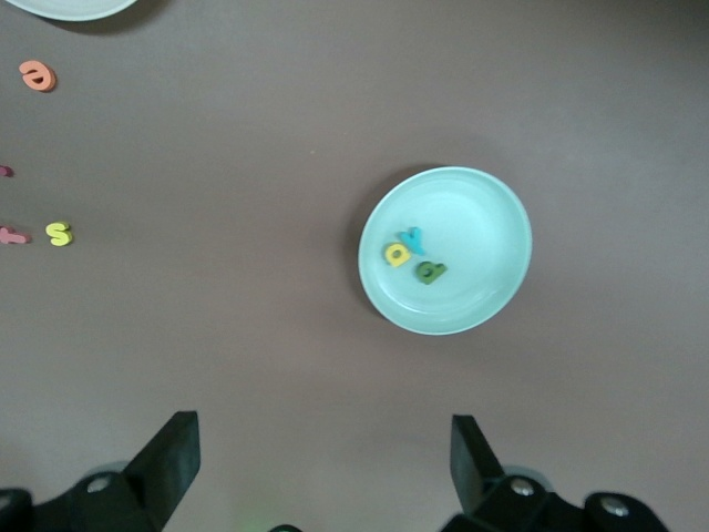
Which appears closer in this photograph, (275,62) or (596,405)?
(275,62)

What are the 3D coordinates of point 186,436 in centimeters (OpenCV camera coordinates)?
(-5.6, 5.5, 13.9)

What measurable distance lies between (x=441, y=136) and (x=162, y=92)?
0.954 feet

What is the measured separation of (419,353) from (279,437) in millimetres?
218

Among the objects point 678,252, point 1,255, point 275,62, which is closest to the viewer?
point 275,62

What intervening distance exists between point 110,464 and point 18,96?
1.471 feet

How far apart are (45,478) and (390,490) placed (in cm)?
46.1

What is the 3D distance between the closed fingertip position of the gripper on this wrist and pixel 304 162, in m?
0.346

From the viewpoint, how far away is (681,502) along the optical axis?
2.256ft

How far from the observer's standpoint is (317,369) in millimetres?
543

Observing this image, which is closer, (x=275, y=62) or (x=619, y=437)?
(x=275, y=62)

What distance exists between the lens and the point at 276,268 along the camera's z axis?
495mm

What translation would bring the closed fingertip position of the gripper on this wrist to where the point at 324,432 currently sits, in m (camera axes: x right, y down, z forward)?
(-0.034, 0.162, 0.411)

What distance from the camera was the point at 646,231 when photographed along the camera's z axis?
0.528 meters

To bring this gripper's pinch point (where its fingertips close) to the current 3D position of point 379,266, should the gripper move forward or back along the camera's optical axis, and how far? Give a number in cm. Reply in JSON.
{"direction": "forward", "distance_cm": 33.5}

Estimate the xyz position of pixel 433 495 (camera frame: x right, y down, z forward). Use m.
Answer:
(0.113, 0.338, 0.630)

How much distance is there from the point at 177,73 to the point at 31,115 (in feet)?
0.492

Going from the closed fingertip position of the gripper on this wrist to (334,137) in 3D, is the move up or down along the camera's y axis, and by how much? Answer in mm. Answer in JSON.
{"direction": "up", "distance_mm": 197}

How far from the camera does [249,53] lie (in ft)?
1.381

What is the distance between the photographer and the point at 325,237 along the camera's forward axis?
1.604 feet

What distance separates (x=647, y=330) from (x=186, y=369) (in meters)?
0.607

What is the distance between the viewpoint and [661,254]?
0.541m

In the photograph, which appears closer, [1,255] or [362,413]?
[1,255]

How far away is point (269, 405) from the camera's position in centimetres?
55.3

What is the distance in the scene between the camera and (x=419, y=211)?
1.591ft

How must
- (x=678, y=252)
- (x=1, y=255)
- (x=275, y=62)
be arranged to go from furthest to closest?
(x=678, y=252) → (x=1, y=255) → (x=275, y=62)

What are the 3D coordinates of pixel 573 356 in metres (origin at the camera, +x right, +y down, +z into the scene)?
(0.292, 0.120, 0.576)
